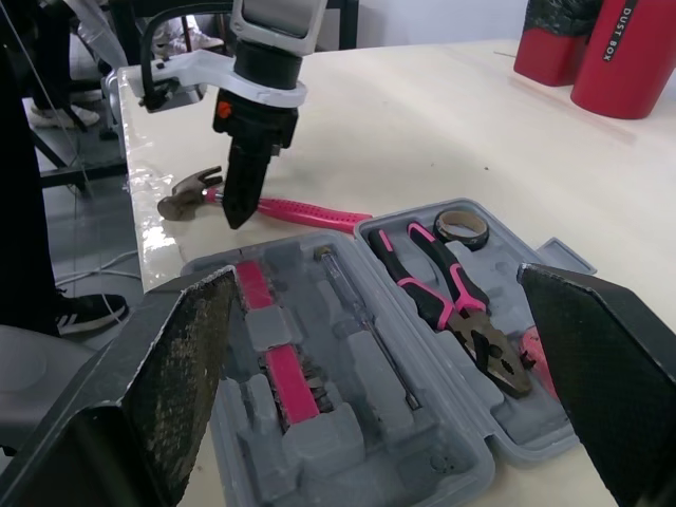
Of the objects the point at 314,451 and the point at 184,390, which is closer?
the point at 184,390

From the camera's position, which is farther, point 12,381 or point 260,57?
point 12,381

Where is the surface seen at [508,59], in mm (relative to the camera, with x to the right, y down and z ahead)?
(328, -379, 790)

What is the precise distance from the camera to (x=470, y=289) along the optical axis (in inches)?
10.67

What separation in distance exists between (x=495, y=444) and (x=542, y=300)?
0.473ft

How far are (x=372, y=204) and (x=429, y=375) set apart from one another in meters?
0.20

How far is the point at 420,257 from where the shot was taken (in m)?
0.31

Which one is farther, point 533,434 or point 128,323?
point 533,434

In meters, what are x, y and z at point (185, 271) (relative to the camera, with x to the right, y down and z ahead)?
(-0.102, 0.011, 0.273)

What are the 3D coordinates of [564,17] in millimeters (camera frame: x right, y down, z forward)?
(326, -344, 588)

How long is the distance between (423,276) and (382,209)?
0.10 meters

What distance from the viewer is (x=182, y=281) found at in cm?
7.8

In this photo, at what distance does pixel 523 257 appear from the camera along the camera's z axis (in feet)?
1.01

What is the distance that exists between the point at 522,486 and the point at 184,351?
202 millimetres

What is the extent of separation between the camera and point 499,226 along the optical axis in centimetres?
32.9

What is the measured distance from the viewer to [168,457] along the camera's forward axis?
0.06 m

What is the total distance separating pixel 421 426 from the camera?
20.8 cm

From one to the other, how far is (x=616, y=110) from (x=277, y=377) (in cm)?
60.3

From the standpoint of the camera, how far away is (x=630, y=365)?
63mm

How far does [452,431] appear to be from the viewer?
204 millimetres

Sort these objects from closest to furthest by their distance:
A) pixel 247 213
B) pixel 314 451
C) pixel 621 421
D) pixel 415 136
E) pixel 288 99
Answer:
pixel 621 421, pixel 314 451, pixel 288 99, pixel 247 213, pixel 415 136

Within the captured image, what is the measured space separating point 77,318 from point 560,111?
111.4 cm

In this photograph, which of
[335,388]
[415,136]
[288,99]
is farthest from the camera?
[415,136]
